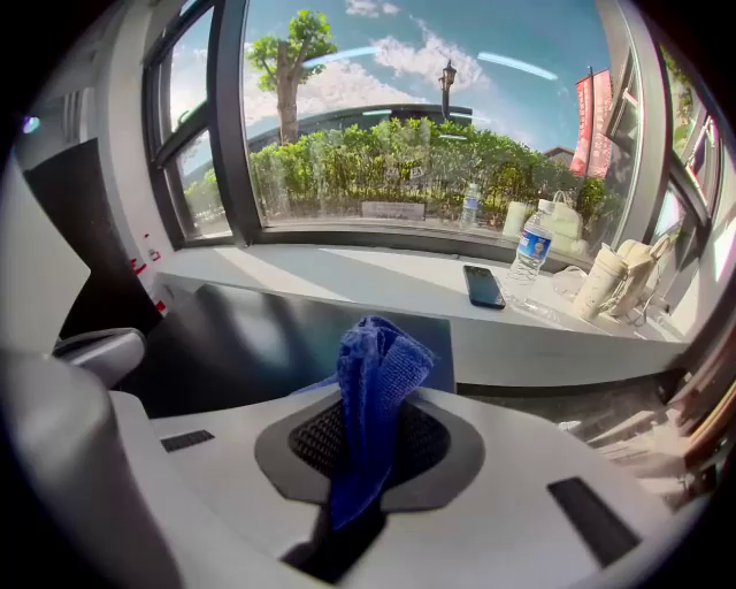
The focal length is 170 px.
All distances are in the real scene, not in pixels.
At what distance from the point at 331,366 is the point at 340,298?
0.23 metres

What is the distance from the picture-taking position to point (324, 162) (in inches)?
20.50

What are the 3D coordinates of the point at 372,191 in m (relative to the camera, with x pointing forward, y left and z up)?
(0.560, 0.008, 0.372)

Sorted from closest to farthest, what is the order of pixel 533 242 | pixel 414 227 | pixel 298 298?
pixel 298 298, pixel 533 242, pixel 414 227

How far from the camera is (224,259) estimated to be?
1.894ft

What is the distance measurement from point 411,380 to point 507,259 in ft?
2.01

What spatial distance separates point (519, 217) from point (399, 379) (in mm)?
731

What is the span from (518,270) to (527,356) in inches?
8.49

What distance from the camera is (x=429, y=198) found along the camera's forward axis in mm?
535

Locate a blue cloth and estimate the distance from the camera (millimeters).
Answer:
(374, 403), 75 millimeters

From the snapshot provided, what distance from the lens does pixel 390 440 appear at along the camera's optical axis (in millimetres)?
74

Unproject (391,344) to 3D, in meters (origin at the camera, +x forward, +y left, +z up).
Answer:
(0.086, -0.009, -0.024)

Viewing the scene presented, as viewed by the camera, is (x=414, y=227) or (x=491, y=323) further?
(x=414, y=227)

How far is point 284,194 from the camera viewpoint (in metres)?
0.62

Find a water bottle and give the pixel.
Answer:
(529, 259)

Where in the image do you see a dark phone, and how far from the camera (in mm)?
(482, 288), 372 mm

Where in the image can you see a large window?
(426, 115)

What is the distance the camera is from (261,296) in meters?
0.22

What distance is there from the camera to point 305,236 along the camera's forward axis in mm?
617

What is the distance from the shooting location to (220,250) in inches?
26.39

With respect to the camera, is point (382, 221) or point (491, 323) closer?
point (491, 323)

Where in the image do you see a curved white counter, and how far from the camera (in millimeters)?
(381, 276), 434 millimeters
